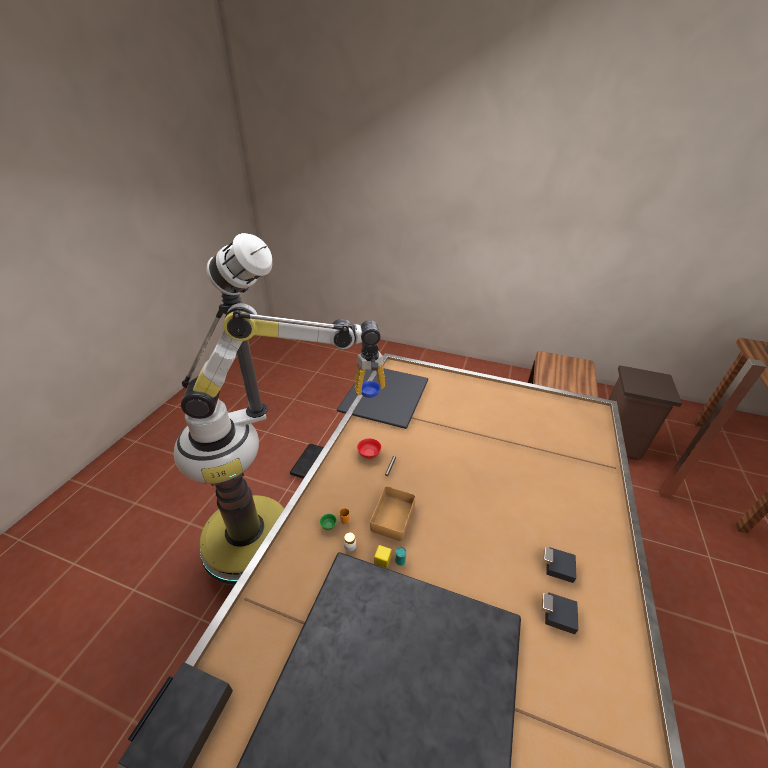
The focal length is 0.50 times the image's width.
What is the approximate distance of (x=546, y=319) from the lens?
347.4cm

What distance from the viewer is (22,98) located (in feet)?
6.503

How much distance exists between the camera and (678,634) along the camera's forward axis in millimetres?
1979

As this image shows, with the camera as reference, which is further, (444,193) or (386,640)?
(444,193)

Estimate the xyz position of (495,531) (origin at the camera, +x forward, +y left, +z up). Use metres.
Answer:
(1.527, -0.426, -0.564)

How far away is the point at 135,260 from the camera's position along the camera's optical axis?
108.66 inches

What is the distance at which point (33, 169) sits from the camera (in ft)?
6.854

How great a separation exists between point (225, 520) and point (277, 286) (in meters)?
2.881

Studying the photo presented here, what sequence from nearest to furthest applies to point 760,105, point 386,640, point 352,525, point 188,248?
1. point 386,640
2. point 352,525
3. point 760,105
4. point 188,248

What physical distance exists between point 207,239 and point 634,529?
11.546 feet

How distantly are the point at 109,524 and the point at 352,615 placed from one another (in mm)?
1921

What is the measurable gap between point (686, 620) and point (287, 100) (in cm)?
430.0

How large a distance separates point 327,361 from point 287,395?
597mm

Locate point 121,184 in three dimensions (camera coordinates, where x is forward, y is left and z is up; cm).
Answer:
(255.1, 167.7, 127.4)

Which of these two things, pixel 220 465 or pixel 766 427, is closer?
pixel 220 465

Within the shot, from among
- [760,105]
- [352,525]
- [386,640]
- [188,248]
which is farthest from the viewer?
[188,248]

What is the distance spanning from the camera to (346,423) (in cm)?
197.0

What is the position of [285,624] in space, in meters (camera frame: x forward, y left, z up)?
(1.251, 0.308, -0.753)

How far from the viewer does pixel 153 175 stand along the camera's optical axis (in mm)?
2750

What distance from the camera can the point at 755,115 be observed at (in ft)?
7.757

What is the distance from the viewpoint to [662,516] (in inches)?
99.31

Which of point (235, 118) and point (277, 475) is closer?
point (277, 475)

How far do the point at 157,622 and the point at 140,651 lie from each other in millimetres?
128
